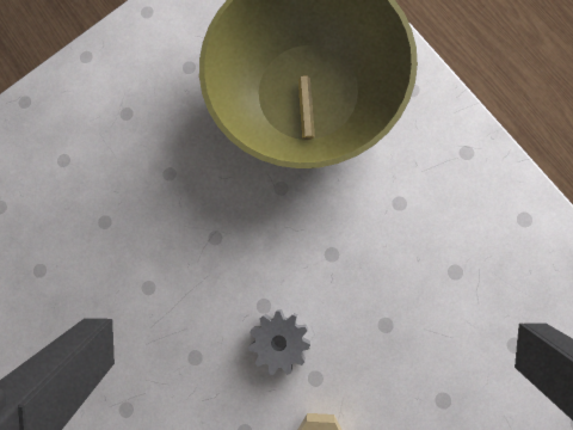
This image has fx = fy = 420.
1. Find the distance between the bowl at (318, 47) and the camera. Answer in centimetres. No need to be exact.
approximately 26 centimetres
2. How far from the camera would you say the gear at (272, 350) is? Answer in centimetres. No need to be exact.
approximately 23 centimetres
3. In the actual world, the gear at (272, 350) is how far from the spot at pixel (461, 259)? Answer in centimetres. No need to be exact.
approximately 12 centimetres
